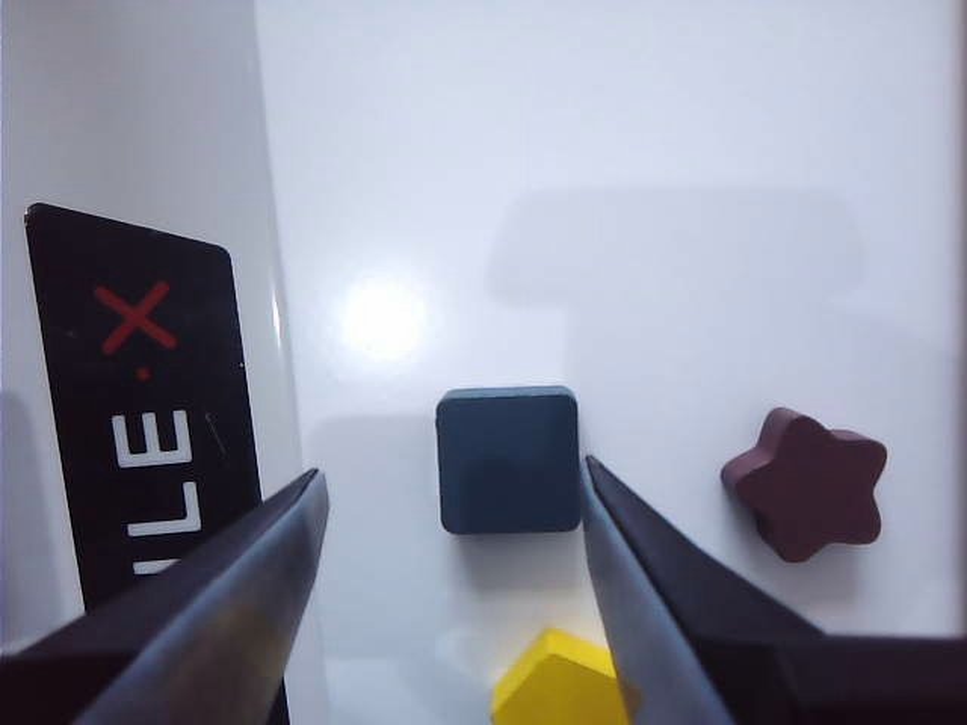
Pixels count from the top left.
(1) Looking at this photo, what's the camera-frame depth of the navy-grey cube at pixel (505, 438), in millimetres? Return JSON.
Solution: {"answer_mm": 153}
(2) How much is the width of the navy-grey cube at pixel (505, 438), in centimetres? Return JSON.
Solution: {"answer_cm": 3.1}
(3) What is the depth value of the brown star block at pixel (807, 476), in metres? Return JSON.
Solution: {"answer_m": 0.150}
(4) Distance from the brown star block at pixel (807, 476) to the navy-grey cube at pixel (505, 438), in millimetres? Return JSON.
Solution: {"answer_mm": 66}
